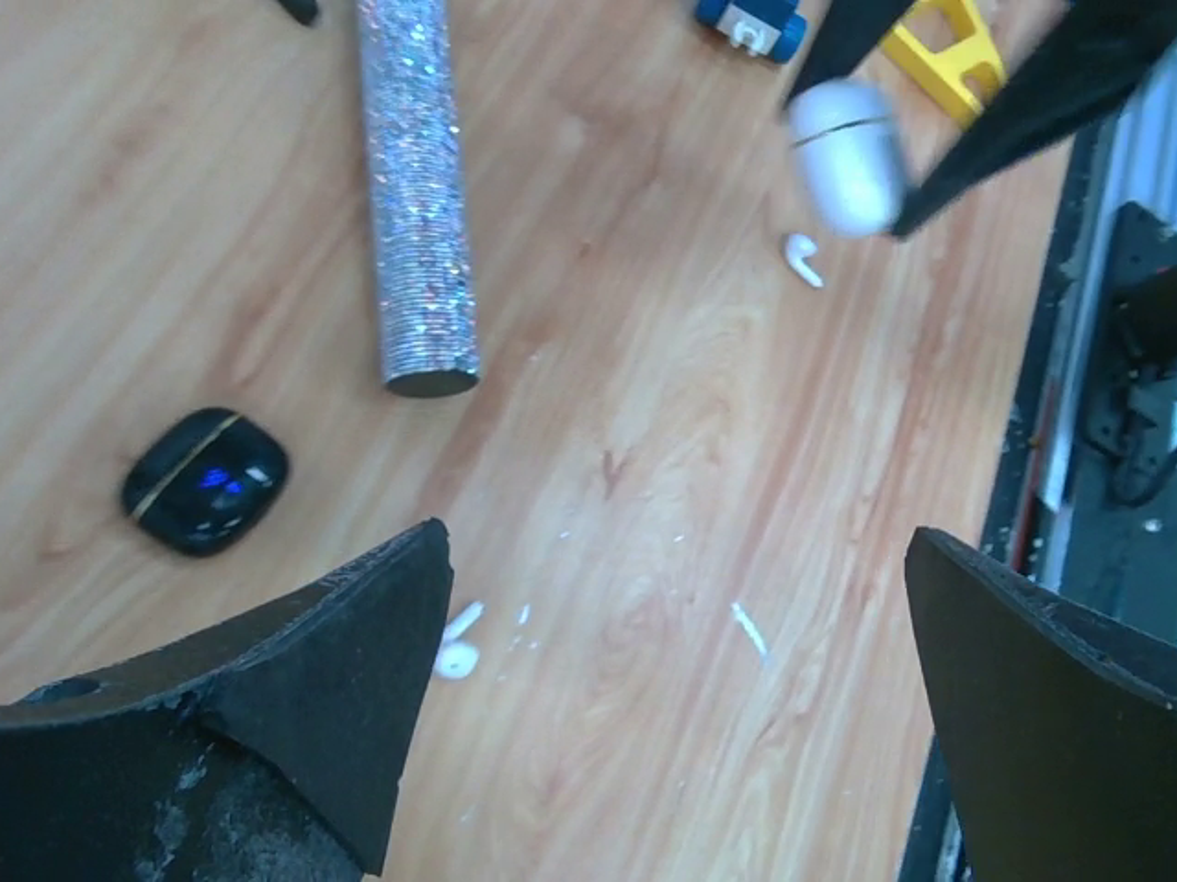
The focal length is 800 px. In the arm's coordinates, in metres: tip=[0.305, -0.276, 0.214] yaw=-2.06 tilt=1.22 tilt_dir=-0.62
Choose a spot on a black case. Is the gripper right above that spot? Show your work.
Black case: pixel (205, 480)
Where the gripper would land: (513, 629)
Gap right in the image ≈ -0.117 m
Gap up in the image ≈ 0.045 m
Image right, in the arm's axes = (cos(yaw), sin(yaw)) = (cos(-2.06), sin(-2.06)) = (-0.470, -0.883)
Image up, in the arm's axes = (-sin(yaw), cos(yaw)) = (0.883, -0.470)
Move = gap right * image right + gap up * image up = -0.117 * (-0.470, -0.883) + 0.045 * (0.883, -0.470) = (0.095, 0.082) m
Goal = tip + move = (0.305, -0.276) + (0.095, 0.082) = (0.400, -0.194) m
Distance to move = sqrt(0.095^2 + 0.082^2) = 0.125 m
Lined up (within 0.02 m)? 0.125 >= 0.02, so no
